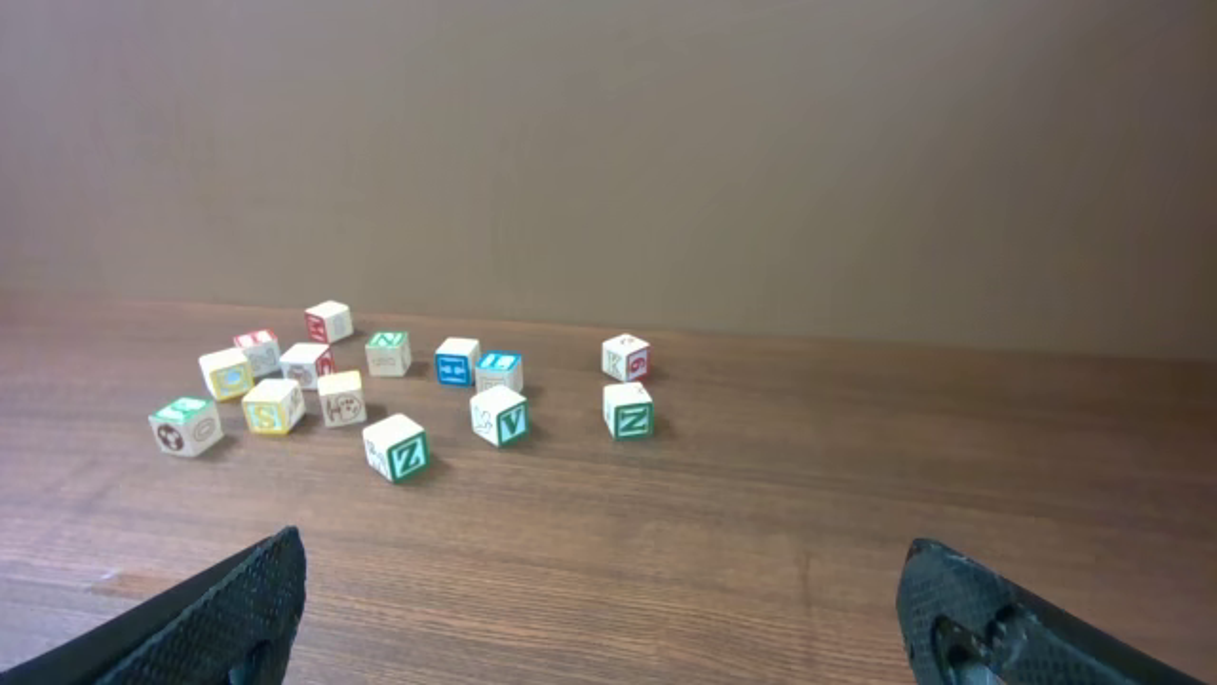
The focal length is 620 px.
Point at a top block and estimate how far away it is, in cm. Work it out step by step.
Location: (622, 351)
Edges: (601, 357), (649, 357)
Apparent span = 649 - 601 = 48 px
True span: about 4.1 cm
Depth = focal length * true span / apparent span = 620 * 4.1 / 48 = 53.0 cm
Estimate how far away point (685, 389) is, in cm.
53.1
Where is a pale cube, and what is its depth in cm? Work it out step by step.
Location: (187, 430)
Edges: (176, 400), (199, 454)
Apparent span = sqrt((199 - 176)^2 + (454 - 400)^2) = 59 px
True span: about 4.2 cm
Depth = focal length * true span / apparent span = 620 * 4.2 / 59 = 44.1 cm
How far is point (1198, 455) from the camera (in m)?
0.449
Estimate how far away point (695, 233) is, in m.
0.596
